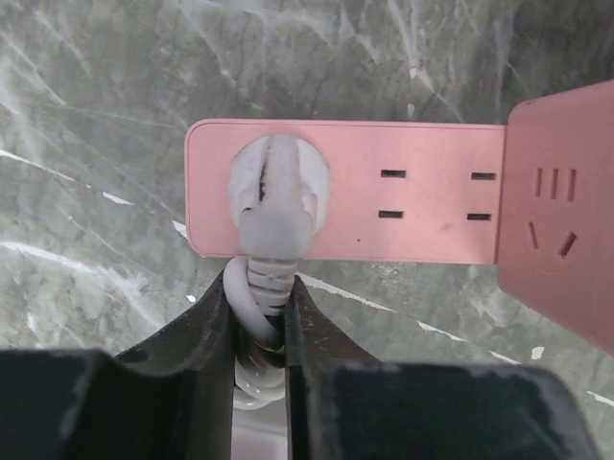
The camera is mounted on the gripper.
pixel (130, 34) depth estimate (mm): 143
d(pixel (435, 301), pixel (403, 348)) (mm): 27
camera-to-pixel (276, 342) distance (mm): 117
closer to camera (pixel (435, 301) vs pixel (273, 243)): pixel (273, 243)
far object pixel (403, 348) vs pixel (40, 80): pixel (403, 348)
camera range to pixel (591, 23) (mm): 158
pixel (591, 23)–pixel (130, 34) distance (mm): 168
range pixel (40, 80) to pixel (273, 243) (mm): 110
